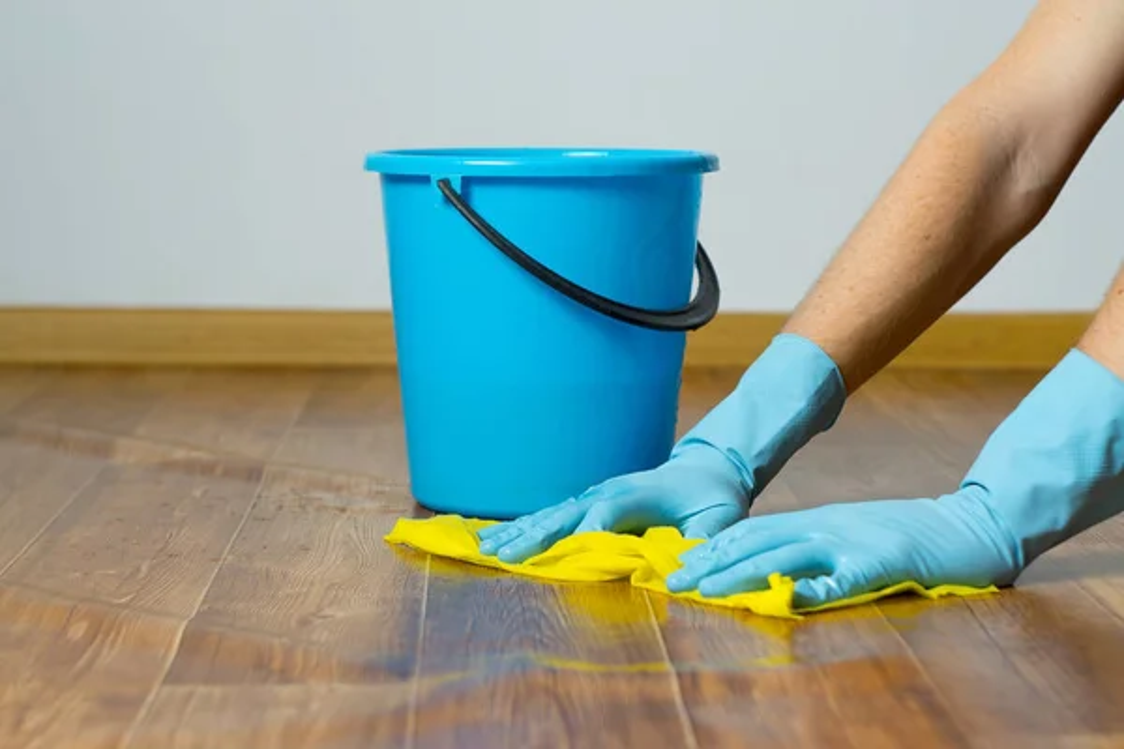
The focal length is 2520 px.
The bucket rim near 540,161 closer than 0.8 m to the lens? Nope.
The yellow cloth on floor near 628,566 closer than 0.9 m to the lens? Nope.
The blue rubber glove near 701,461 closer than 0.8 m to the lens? Nope.
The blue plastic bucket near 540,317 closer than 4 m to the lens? Yep.
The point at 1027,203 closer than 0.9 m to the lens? Nope.
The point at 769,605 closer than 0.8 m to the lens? Nope.
